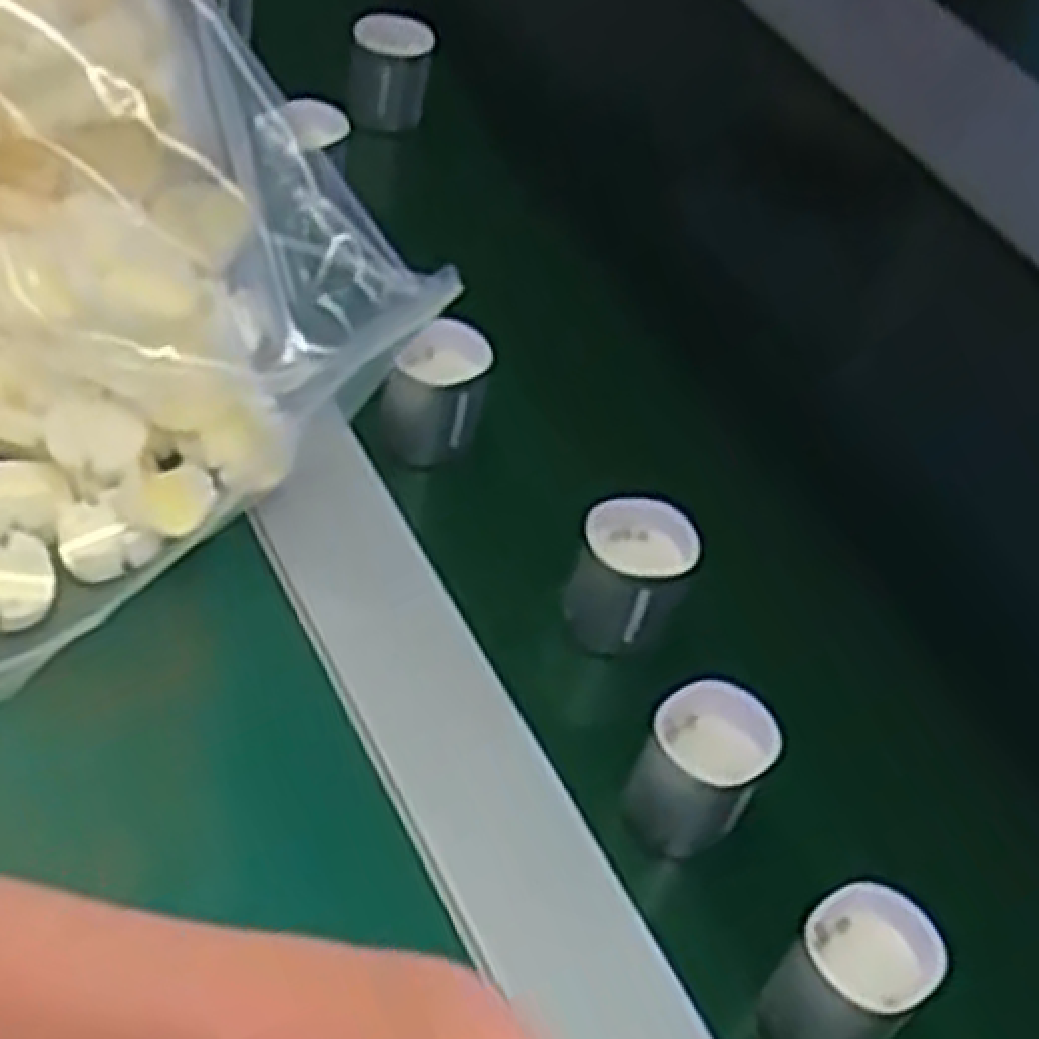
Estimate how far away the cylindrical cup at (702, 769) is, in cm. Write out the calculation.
Edges: (746, 689), (644, 845)
Real size ≈ 4.6 cm
Size in the image = sqrt((746 - 644)^2 + (845 - 689)^2) = 186 px
Focal length ≈ 1460 px
Depth = focal length * real size / size in the image = 1460 * 4.6 / 186 = 36.1 cm
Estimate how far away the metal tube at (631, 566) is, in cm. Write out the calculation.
Edges: (628, 496), (628, 654)
Real size ≈ 4.4 cm
Size in the image = 654 - 496 = 158 px
Depth = focal length * real size / size in the image = 1460 * 4.4 / 158 = 40.7 cm
